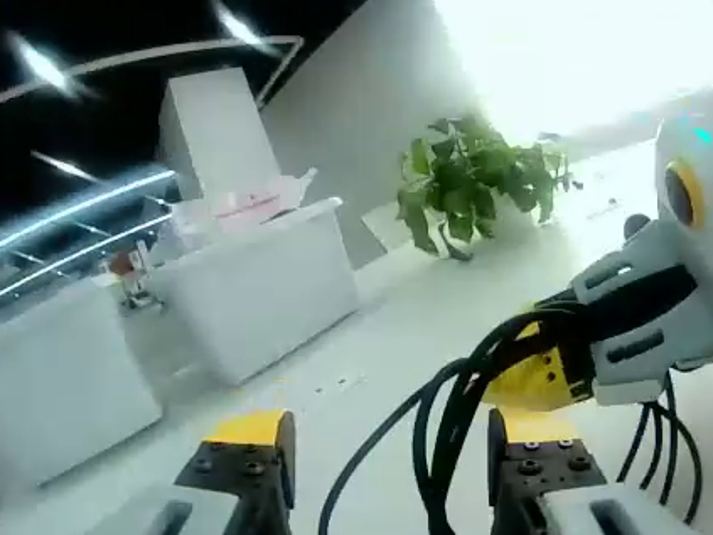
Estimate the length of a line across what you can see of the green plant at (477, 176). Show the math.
Physical span ≈ 39.1 cm
Edges: (398, 216), (542, 145)
Span in the image = √((542 - 398)² + (216 - 145)²) = 161 px
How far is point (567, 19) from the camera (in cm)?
169.2
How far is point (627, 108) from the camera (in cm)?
168.6
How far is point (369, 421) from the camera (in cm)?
33.5
